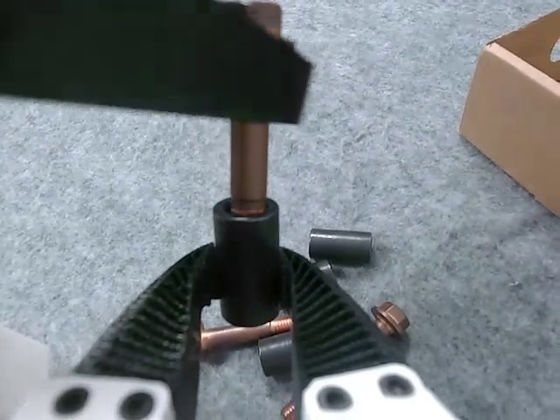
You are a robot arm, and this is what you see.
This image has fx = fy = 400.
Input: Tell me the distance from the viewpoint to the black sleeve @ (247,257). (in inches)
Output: Approx. 4.7 inches
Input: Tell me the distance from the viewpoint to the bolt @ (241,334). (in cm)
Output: Approx. 21.6 centimeters
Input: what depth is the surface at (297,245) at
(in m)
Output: Approx. 0.250 meters
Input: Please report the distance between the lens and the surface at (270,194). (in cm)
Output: Approx. 27.6 centimeters
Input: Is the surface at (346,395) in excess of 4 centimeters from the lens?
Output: Yes
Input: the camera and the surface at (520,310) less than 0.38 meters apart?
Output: Yes
